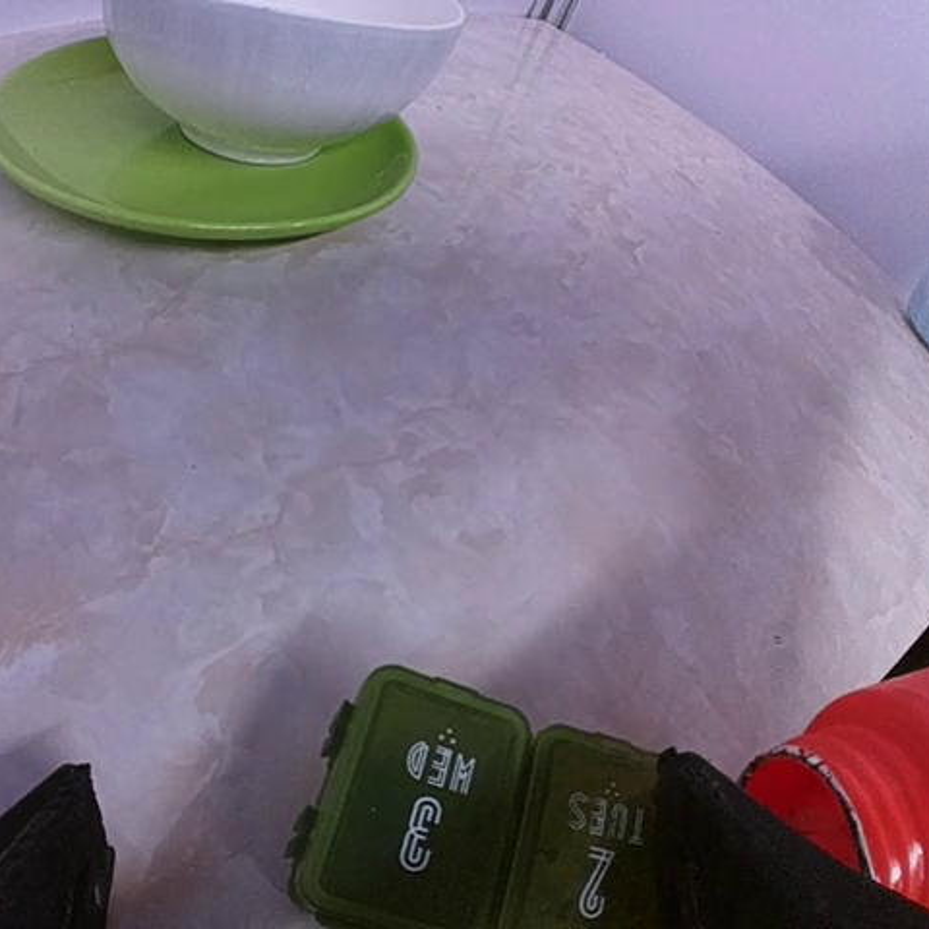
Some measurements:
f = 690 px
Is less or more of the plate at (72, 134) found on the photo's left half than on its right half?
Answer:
more
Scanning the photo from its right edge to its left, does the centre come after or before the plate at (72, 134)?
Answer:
before
